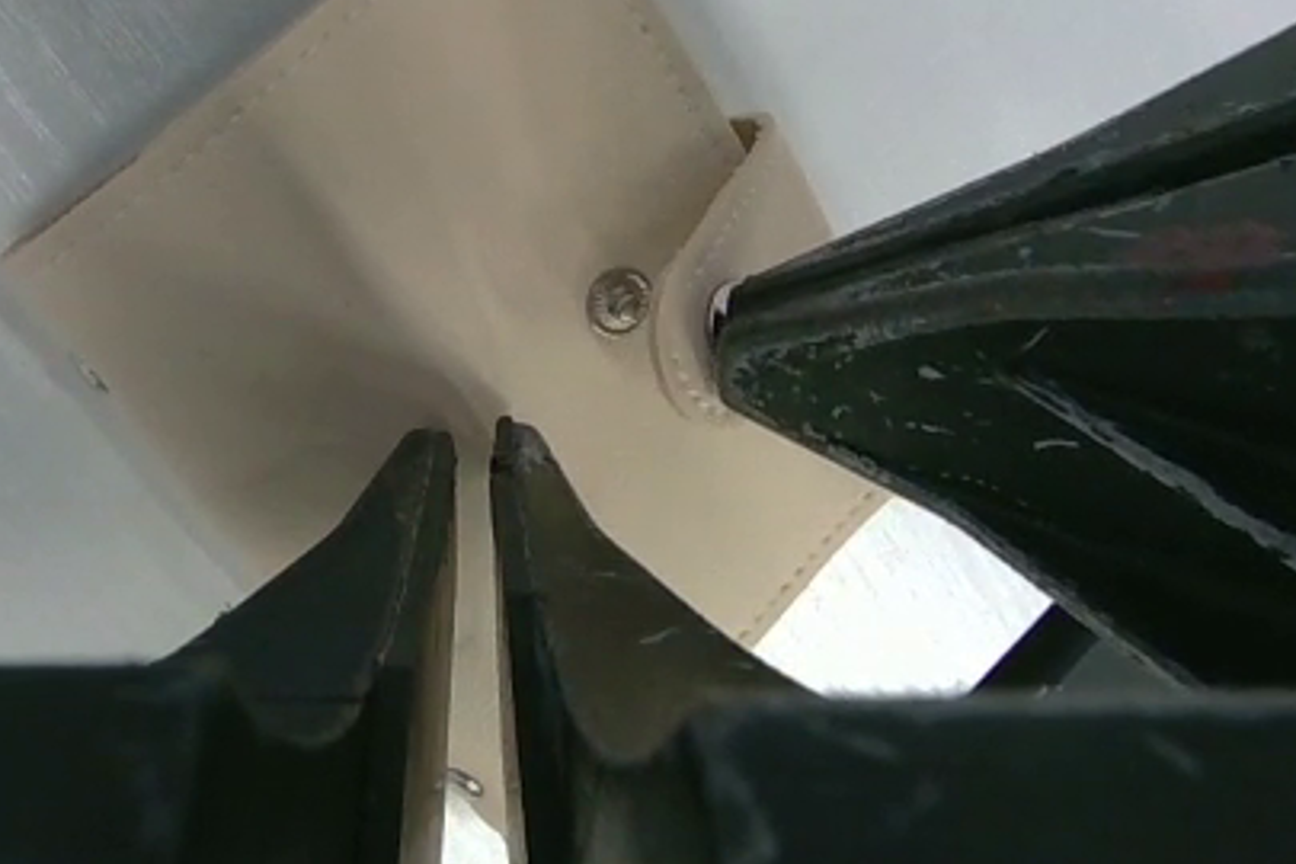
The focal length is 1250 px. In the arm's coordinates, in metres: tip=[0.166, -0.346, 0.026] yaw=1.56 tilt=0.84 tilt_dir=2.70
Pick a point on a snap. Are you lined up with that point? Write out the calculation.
Snap: pixel (616, 299)
Going straight down, the gripper lands at: (426, 431)
Offset right in the image ≈ 0.019 m
Offset up in the image ≈ 0.018 m
Image right, in the arm's axes = (cos(yaw), sin(yaw)) = (cos(1.56), sin(1.56)) = (0.011, 1.000)
Image up, in the arm's axes = (-sin(yaw), cos(yaw)) = (-1.000, 0.011)
Move = offset right · image right + offset up · image up = 0.019 · (0.011, 1.000) + 0.018 · (-1.000, 0.011) = (-0.018, 0.019) m
New position = tip + move = (0.166, -0.346) + (-0.018, 0.019) = (0.148, -0.327) m
Length of the move = √((-0.018)² + 0.019²) = 0.026 m
Lined up (within 0.02 m)? 0.026 ≥ 0.02, so no
